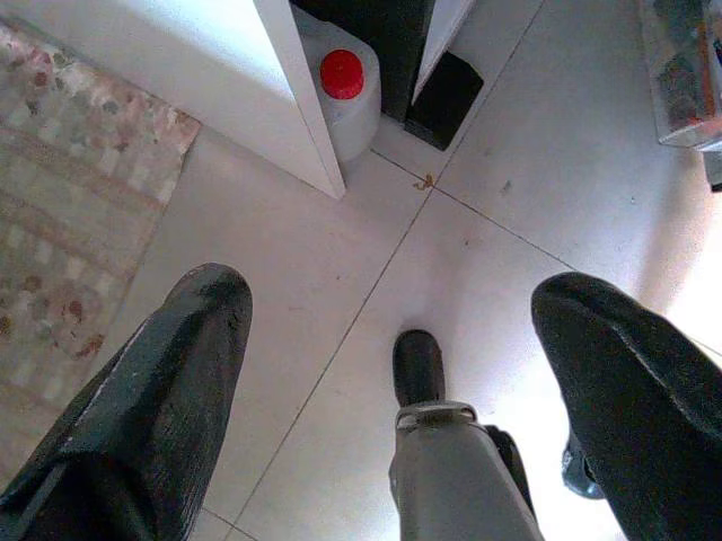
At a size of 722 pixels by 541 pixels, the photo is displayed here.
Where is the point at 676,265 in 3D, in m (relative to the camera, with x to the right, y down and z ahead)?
(0.436, -0.006, 0.640)

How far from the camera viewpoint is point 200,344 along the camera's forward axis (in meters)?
0.073

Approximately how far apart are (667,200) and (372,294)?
434mm

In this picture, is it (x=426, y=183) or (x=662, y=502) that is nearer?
(x=662, y=502)

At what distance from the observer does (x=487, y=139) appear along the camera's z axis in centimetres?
64.9

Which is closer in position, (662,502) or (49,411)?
(662,502)

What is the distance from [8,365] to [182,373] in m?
0.787

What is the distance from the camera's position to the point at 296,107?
294 millimetres

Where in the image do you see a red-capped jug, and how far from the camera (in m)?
(344, 91), 0.416 m

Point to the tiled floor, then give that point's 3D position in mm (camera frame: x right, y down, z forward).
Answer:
(340,272), at (-35, 4, 658)

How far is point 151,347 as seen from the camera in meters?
0.067

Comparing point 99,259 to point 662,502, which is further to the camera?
point 99,259

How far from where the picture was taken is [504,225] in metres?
0.649

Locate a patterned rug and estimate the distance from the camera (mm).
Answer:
(68, 192), 672 mm

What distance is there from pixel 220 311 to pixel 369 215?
0.581 m

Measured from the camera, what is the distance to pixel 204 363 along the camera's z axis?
74mm

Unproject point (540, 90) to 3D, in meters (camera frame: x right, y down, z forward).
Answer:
(0.249, -0.253, 0.646)

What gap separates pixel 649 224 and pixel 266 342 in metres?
0.565

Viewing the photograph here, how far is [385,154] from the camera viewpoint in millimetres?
654

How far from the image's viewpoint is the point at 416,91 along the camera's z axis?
1.934ft
